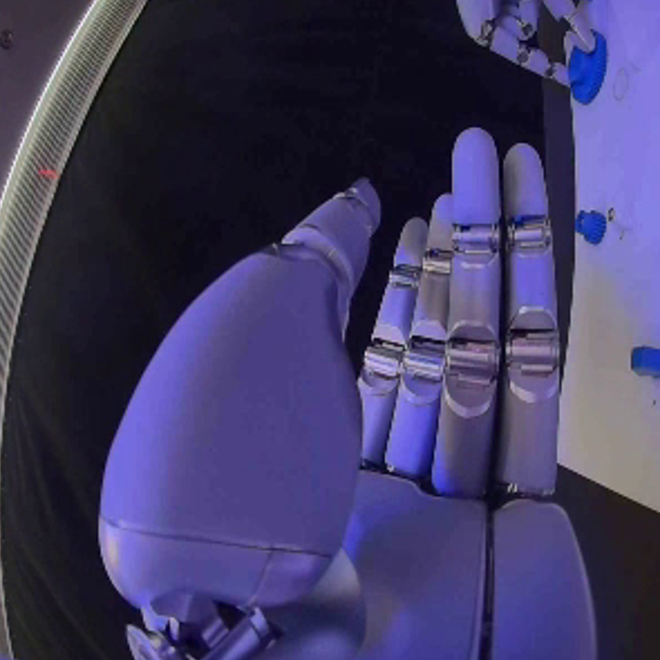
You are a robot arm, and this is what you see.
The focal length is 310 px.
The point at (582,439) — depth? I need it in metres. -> 0.180 m
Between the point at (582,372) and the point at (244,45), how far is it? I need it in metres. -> 0.976 m
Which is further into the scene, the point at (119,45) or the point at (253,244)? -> the point at (119,45)
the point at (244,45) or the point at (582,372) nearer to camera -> the point at (582,372)
